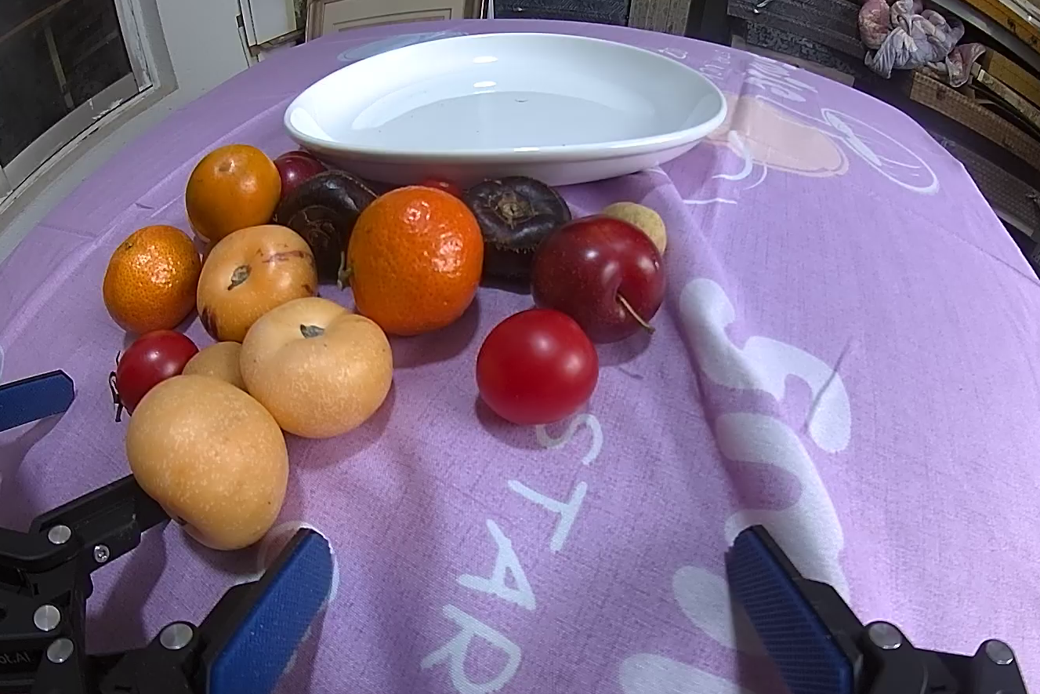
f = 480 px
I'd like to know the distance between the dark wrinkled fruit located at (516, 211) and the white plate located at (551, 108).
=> Roughly 6.2 inches
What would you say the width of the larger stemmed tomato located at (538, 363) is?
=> Roughly 1.2 inches
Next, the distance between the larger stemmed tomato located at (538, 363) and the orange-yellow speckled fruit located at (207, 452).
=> Roughly 3.3 inches
